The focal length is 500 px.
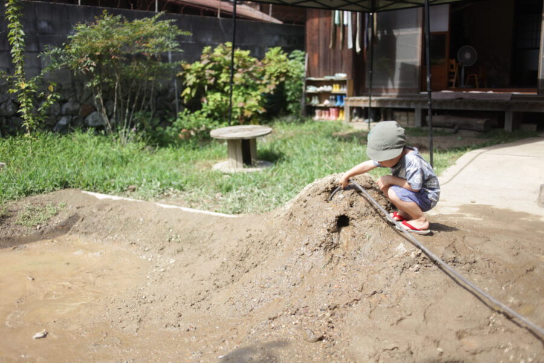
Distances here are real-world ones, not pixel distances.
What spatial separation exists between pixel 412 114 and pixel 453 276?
8394 mm

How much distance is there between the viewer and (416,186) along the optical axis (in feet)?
12.0

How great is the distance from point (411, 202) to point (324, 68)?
9.32 metres

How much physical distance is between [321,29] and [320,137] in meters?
3.96

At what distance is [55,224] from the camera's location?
5.79 m

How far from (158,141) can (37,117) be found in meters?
2.10

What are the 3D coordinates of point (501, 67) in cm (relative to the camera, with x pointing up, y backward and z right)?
(308, -1341, 621)

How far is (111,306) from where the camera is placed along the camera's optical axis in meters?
4.04

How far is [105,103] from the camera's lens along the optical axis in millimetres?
9438

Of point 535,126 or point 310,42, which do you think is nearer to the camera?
point 535,126

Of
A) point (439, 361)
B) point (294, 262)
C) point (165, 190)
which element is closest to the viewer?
point (439, 361)

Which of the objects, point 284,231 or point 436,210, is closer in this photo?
point 284,231

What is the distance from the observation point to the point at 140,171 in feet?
23.0

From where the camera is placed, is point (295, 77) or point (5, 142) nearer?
point (5, 142)

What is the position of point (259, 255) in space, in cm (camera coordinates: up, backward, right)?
(-62, -414, -11)

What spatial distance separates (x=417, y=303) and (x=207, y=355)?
1.39m

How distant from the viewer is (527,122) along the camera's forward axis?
9844 millimetres

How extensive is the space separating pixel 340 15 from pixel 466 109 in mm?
3607

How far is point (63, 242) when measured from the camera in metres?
5.56

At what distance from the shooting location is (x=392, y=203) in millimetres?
4066

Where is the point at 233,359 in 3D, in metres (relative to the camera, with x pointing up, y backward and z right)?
(-1.07, -2.98, -0.23)

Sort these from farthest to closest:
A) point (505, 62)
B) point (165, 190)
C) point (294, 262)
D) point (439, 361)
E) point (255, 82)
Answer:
point (505, 62), point (255, 82), point (165, 190), point (294, 262), point (439, 361)

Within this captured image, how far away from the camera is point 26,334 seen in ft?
12.1
